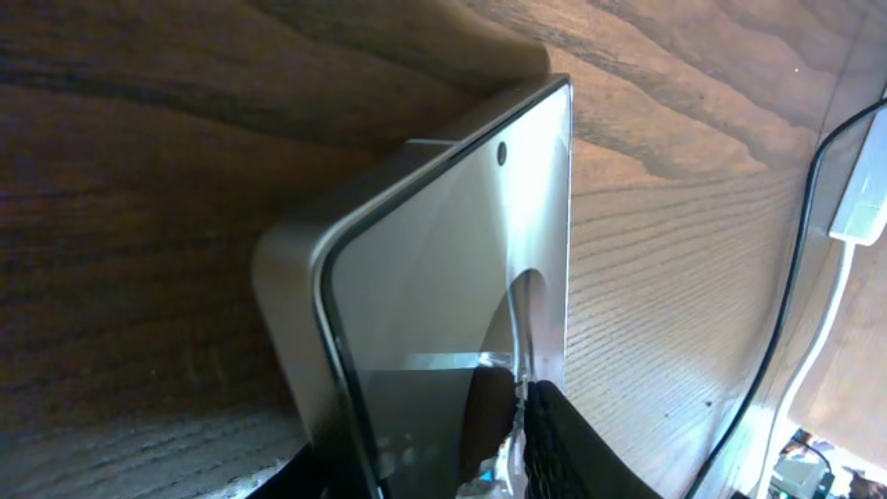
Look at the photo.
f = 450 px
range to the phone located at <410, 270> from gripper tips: 4.5 cm
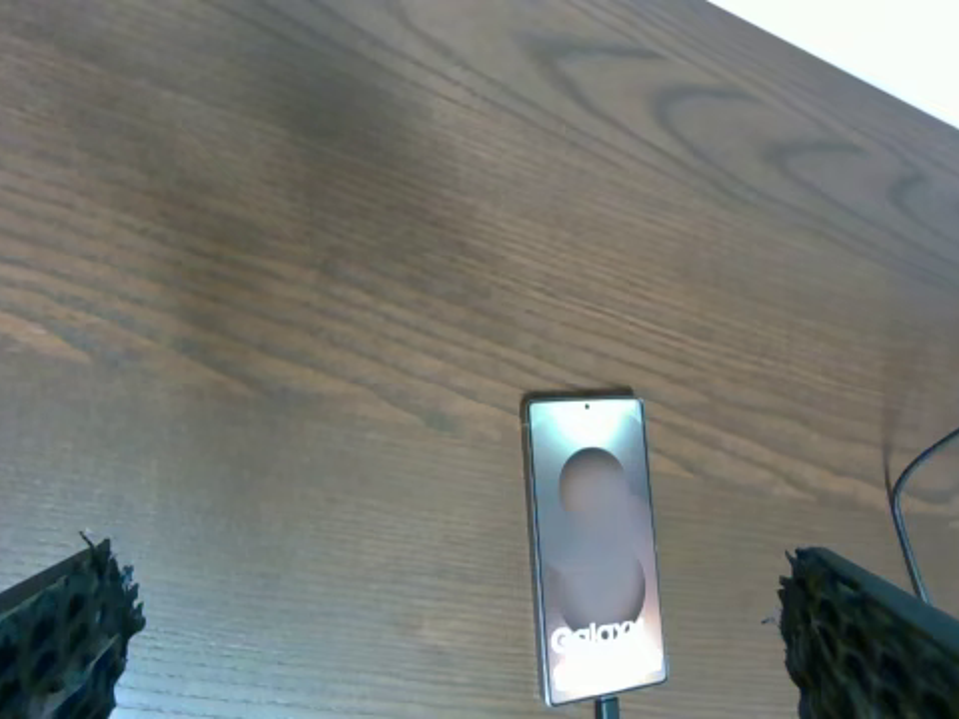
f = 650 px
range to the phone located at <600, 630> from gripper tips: 29.3 cm
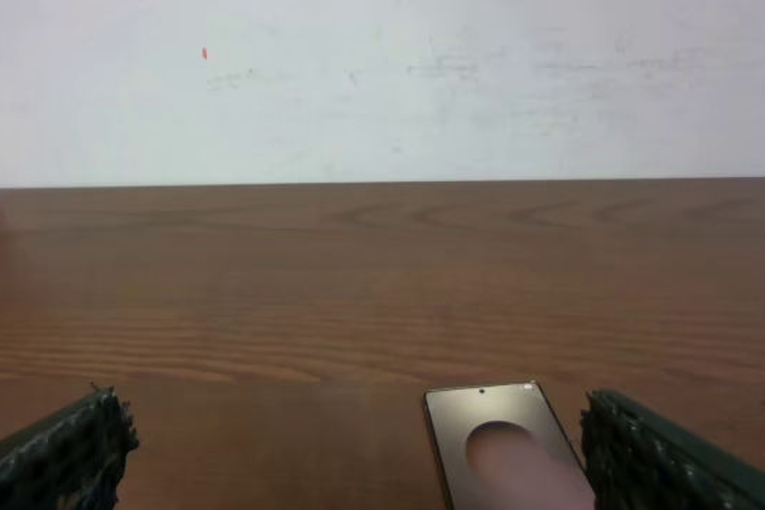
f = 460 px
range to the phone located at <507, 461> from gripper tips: 21.0 cm
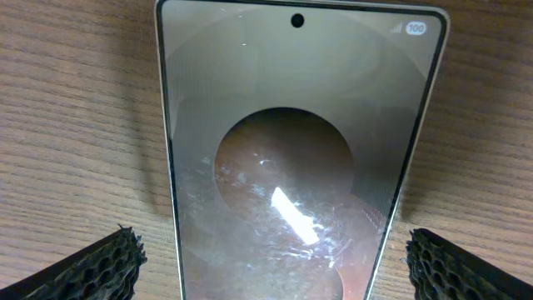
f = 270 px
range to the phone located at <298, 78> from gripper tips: 5.8 cm
